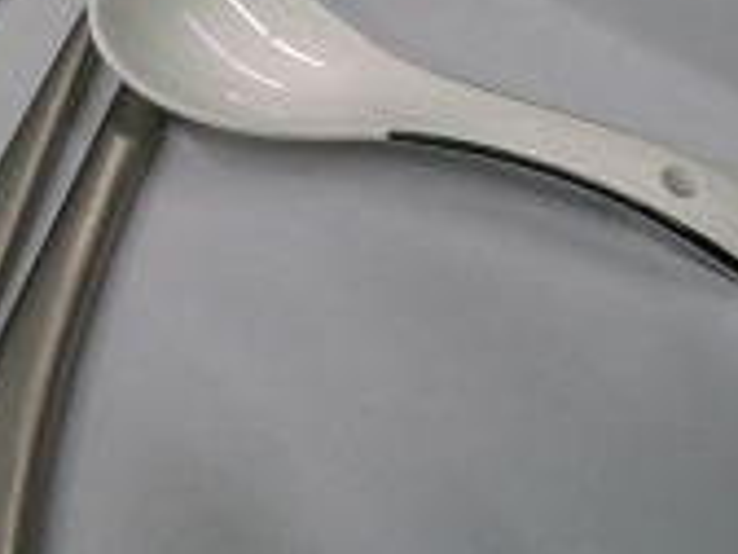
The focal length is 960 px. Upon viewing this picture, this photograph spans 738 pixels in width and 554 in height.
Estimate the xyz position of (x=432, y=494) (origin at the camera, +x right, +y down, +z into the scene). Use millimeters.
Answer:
(9, 33, 146)

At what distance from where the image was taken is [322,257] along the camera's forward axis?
0.172 metres

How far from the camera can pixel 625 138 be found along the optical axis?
16.9cm

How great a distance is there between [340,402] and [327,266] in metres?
0.027

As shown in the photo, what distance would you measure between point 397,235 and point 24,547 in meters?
0.081

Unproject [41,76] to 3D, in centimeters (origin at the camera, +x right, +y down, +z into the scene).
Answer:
(-7.2, -4.4, 20.5)

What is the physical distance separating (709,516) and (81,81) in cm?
14.7

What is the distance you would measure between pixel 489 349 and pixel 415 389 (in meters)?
0.014

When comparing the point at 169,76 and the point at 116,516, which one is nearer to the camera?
the point at 116,516

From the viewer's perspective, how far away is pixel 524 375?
15.6 centimetres

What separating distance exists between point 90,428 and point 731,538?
0.325ft

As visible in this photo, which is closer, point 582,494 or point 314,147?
point 582,494

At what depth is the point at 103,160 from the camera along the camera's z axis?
182 mm

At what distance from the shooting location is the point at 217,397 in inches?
6.19

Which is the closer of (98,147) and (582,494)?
(582,494)

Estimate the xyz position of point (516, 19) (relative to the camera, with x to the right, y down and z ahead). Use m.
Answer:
(0.031, -0.055, 0.203)

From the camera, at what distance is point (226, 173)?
0.185 meters

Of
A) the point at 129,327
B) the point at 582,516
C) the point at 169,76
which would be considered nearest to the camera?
the point at 582,516

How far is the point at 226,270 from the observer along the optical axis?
6.76 inches

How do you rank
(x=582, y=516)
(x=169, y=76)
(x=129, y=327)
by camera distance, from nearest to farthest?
(x=582, y=516), (x=129, y=327), (x=169, y=76)

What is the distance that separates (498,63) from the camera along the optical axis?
196 mm

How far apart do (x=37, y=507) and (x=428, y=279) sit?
0.074m

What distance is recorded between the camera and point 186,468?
0.151m
